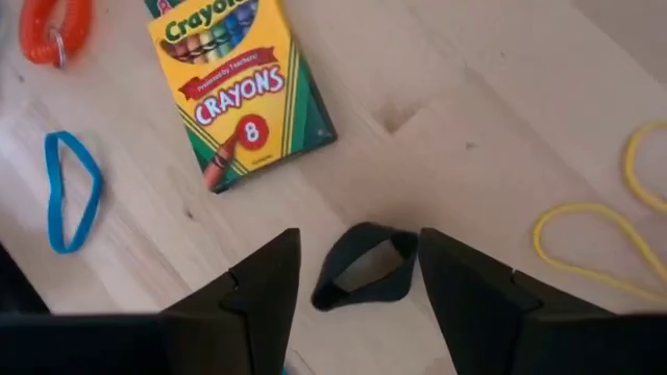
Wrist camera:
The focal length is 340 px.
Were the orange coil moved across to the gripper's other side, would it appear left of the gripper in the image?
no
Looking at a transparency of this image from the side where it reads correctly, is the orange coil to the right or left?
left
